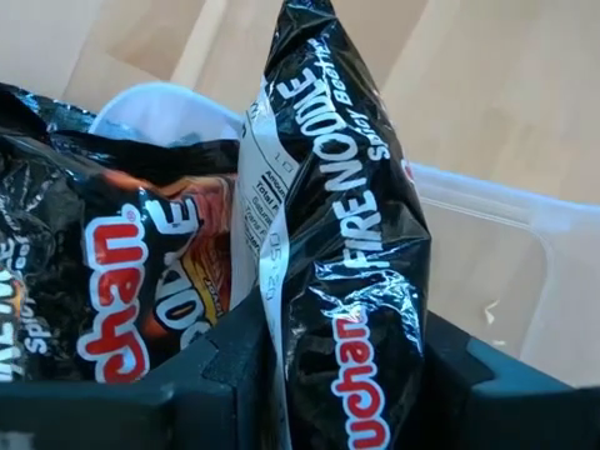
Query: Tell me how far into the scene the dark maroon noodle packet located at [343, 225] sits, measured from the camera. Roughly is fine.
Result: Approximately 0.08 metres
Query: Kindly provide the distance between the point at [223, 373] and the point at [321, 216]. Roughly is fine.
Result: Approximately 0.03 metres
Query: Pick the nearer of the point at [453, 59] and the point at [223, 373].
Result: The point at [223, 373]
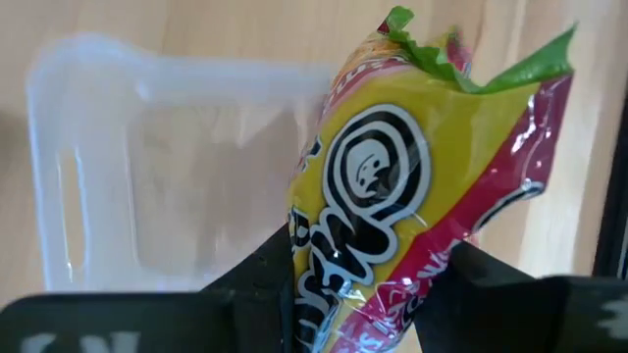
Query: Tell me how far into the scene the yellow packet located at [392, 186] sits, measured from the camera. Roughly is fine.
Result: Approximately 0.06 metres
Query: Kindly provide the distance between the point at [161, 209] and the yellow packet located at [392, 186]. Roughly is fine.
Result: Approximately 0.18 metres
Query: Pick the nearer of the point at [161, 209] and the point at [446, 199].
Result: The point at [446, 199]
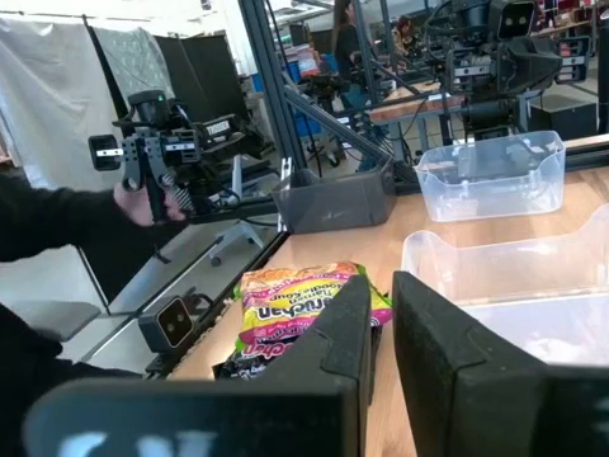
Query: Tell me how far into the scene the yellow-and-pink packet located at [297, 298] sits, measured from the camera. Roughly is fine.
Result: Approximately 0.36 metres
Query: Kindly provide the distance between the point at [503, 321] and the point at [315, 105]. Roughly is fine.
Result: Approximately 0.58 metres
Query: Pick the nearer of the point at [208, 51] and the point at [289, 187].
Result: The point at [289, 187]
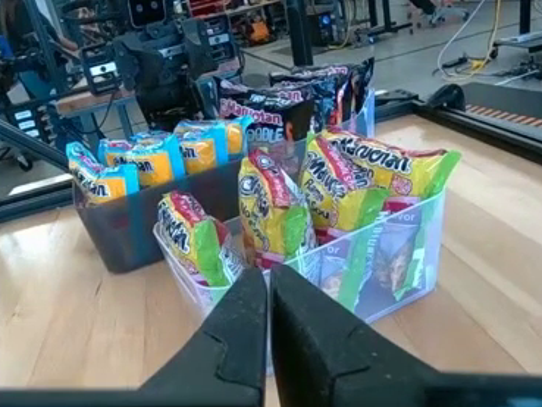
Query: Tell me how far into the scene the blue packets located at [147, 157] sits, measured from the camera. Roughly is fine.
Result: Approximately 0.48 metres
Query: Kindly provide the distance between the blue packets located at [147, 157] and the lime-yellow packets located at [331, 187]. Roughly is fine.
Result: Approximately 0.21 metres
Query: Pick the nearer of the lime-yellow packets located at [331, 187] and the dark bin located at [128, 237].
Result: The lime-yellow packets
